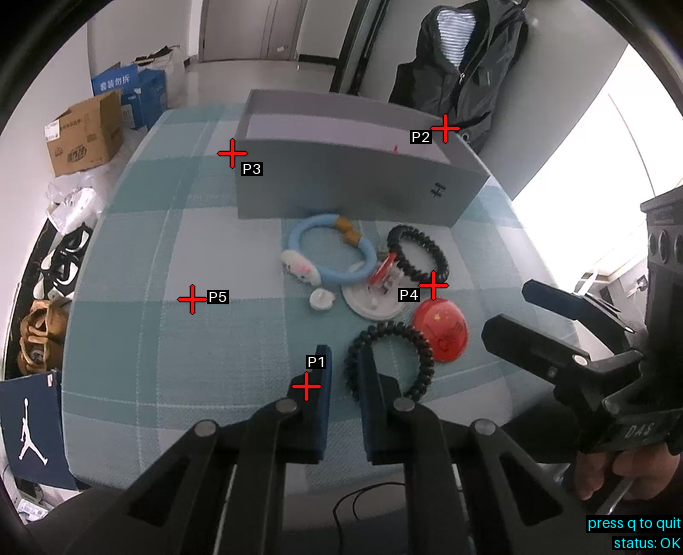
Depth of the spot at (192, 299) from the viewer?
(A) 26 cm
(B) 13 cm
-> B
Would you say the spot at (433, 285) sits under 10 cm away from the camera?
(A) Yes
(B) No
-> B
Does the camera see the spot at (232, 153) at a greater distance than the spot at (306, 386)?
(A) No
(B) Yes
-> B
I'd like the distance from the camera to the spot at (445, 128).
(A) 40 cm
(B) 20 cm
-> B
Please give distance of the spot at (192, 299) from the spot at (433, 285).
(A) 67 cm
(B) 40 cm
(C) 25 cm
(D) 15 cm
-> D
